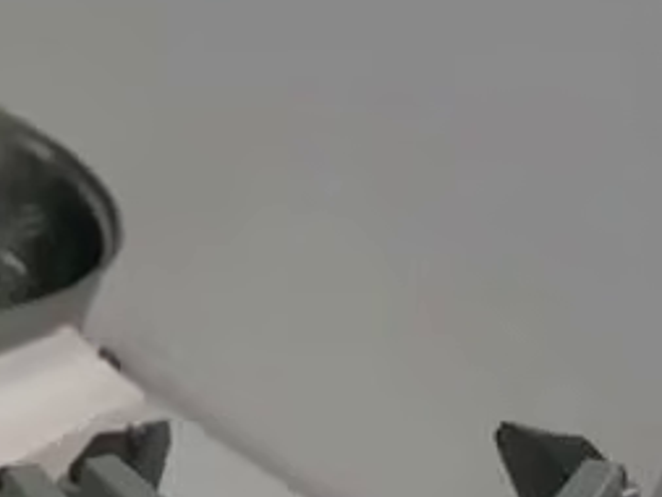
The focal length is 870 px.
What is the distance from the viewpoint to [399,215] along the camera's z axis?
23.83 inches

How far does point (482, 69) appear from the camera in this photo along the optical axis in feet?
1.853

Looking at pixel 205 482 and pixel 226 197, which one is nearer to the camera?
pixel 205 482

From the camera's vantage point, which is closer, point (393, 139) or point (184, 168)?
point (393, 139)

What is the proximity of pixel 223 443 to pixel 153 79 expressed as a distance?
28.8 cm

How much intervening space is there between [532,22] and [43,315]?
1.221 ft

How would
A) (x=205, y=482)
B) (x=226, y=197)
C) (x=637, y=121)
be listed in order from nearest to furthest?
(x=637, y=121), (x=205, y=482), (x=226, y=197)

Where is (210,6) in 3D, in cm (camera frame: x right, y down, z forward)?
(-9.1, -18.2, 65.1)

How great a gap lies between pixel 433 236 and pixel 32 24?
0.398 m

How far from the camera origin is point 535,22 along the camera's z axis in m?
0.545

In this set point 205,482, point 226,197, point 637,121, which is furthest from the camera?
point 226,197

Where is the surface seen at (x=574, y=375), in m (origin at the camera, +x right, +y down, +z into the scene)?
(0.153, 0.080, 0.556)

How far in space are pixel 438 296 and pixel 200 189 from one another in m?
0.209

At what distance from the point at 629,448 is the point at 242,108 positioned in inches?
14.10

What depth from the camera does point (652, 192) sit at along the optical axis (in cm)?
52.4

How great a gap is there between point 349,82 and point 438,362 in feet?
0.668

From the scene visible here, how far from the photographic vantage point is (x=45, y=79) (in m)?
0.734

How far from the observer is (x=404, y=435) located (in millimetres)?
613

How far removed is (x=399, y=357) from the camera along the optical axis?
2.001 ft

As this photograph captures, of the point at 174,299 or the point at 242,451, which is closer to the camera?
the point at 242,451

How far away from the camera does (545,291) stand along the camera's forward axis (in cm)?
56.3

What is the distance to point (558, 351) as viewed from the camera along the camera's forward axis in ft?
1.845

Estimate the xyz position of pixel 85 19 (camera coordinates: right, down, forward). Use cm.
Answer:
(-20.4, -18.9, 70.7)
